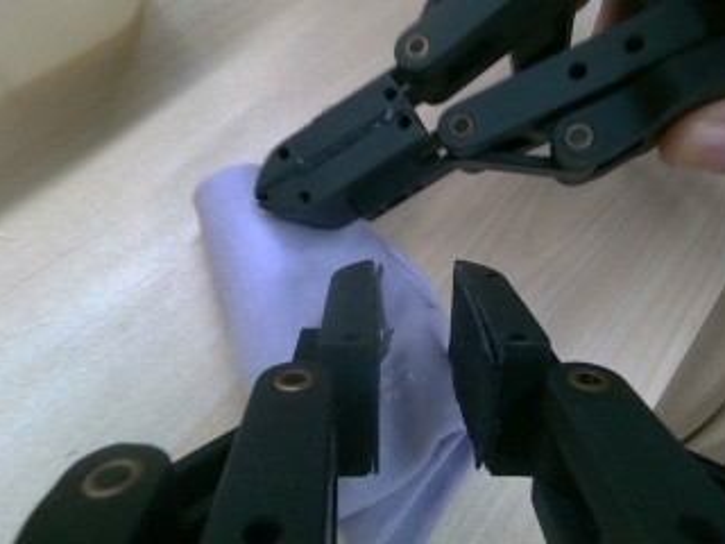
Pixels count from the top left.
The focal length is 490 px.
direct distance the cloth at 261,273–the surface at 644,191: 6.5 inches
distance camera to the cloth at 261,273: 4.2 inches
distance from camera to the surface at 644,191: 7.7 inches
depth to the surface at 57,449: 4.7 inches
